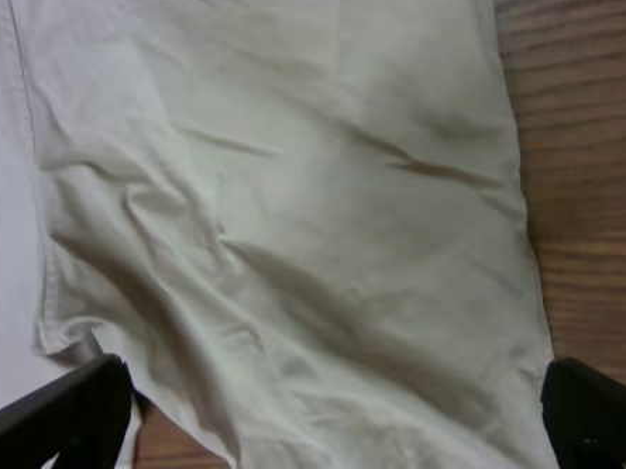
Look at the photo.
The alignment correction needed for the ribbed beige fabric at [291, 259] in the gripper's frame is 0.028 metres left and 0.070 metres down.
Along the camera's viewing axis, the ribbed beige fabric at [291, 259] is 0.278 metres out.
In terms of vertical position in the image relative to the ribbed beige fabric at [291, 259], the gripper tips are further down.
